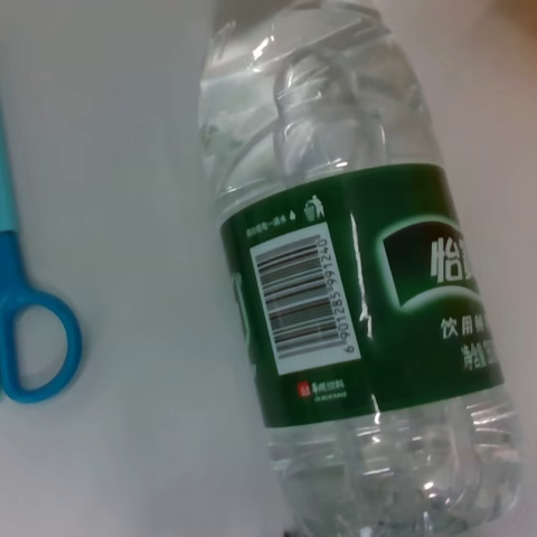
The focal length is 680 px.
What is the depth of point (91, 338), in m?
0.212
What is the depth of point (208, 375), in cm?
20.6
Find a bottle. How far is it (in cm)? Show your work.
Position in the image: (392, 420)
Opposite edges: (240, 306), (463, 242)
Span in the image = sqrt((463 - 240)**2 + (306 - 242)**2) = 232 px
Real span ~ 5.5 cm
Distance = focal length * real span / span in the image = 680 * 5.5 / 232 = 16.1 cm
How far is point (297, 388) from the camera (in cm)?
15.5
